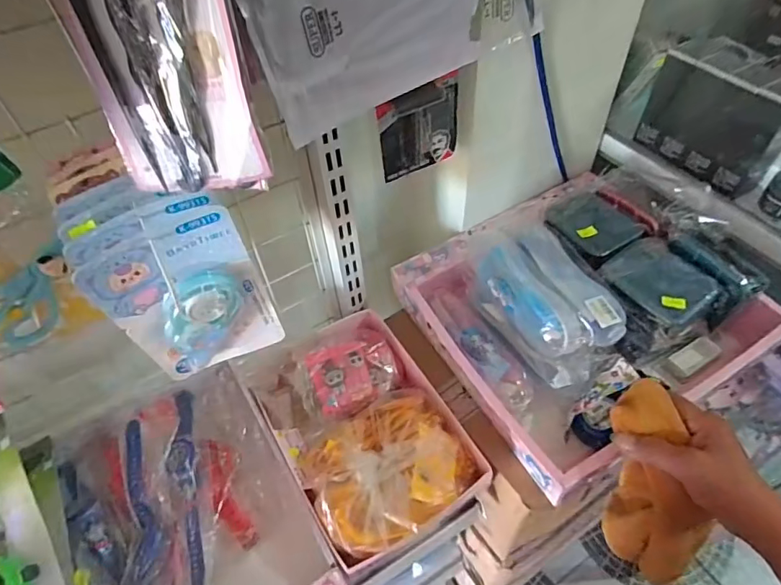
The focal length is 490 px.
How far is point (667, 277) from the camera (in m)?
0.519
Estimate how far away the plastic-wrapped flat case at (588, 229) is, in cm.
57.8
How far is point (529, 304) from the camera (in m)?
0.516
